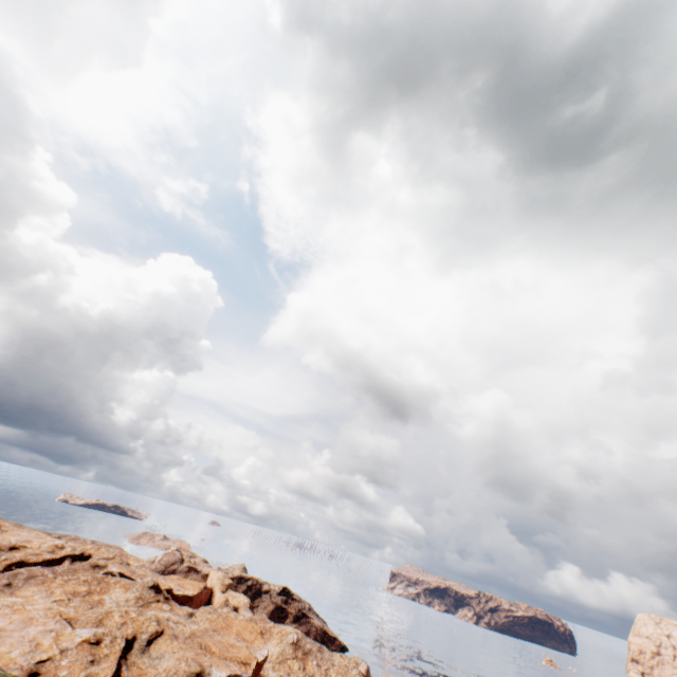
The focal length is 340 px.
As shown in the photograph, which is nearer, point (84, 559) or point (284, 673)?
point (284, 673)

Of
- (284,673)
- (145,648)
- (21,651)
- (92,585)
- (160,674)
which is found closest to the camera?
(21,651)

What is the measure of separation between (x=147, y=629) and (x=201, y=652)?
737 cm

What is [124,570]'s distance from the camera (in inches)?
2375

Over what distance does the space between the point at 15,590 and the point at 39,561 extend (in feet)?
68.1

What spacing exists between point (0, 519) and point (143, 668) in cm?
6038

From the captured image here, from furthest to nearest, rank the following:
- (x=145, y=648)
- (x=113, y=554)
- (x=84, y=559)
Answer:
1. (x=113, y=554)
2. (x=84, y=559)
3. (x=145, y=648)

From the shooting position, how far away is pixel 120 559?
69625 mm

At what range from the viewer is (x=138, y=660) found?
1373 inches

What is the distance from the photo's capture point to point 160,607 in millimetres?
51188

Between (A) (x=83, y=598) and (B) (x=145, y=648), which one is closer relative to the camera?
(B) (x=145, y=648)

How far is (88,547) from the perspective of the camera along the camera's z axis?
69625 millimetres

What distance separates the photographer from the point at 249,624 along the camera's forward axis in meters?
49.4

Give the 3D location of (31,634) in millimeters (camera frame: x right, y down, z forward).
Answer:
(-29447, 28332, 32438)

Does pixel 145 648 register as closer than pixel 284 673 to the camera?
Yes

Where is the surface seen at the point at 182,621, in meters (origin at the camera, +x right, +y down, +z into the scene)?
(-21.26, 38.56, 46.12)

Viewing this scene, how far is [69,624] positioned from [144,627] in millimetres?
7560

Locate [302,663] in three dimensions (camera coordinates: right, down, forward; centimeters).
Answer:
(-612, 5453, 5675)

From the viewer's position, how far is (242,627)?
48188 millimetres

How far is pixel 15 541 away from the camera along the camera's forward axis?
2436 inches

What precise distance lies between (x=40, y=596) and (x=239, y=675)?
92.9ft

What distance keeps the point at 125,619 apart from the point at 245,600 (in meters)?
47.8

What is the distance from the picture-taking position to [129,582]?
183 ft
